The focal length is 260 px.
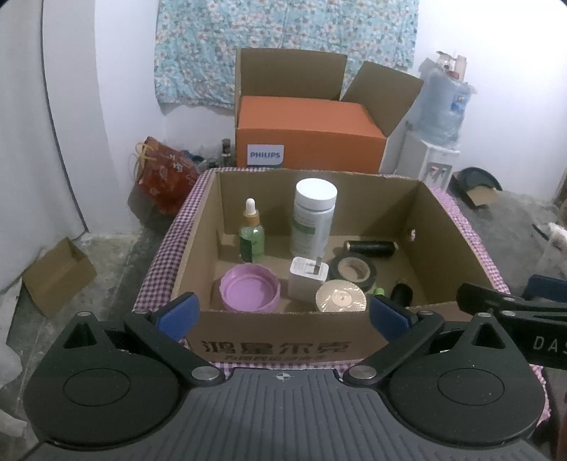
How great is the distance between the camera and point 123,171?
2.905 ft

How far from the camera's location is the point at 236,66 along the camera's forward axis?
0.536 metres

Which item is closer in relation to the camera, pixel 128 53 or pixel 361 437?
pixel 361 437

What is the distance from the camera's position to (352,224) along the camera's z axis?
39.4 cm

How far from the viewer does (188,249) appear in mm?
221

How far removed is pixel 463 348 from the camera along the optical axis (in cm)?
6.2

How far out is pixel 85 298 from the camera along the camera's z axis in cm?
76.2

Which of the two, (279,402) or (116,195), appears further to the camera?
(116,195)

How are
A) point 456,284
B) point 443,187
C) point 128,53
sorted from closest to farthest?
point 456,284
point 128,53
point 443,187

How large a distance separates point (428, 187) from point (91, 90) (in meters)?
0.986

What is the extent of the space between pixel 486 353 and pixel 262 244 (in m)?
0.296

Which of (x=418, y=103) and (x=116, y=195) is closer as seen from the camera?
(x=116, y=195)

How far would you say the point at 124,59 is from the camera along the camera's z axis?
72.2 cm

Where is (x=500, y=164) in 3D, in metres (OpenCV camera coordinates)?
(1.662, -0.536, 1.491)

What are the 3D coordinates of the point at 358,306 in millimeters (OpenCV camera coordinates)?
(75, 75, 259)

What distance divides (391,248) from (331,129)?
0.417 meters

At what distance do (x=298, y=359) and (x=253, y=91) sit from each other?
3.100 feet

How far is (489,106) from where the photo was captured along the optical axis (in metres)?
1.207

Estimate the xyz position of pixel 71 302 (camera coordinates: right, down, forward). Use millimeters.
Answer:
(-807, 260, 734)

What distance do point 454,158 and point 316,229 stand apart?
1.335m

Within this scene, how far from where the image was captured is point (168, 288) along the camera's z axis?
309mm

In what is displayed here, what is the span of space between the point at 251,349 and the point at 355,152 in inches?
23.96

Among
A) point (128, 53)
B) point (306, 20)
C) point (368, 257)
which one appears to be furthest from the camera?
point (306, 20)
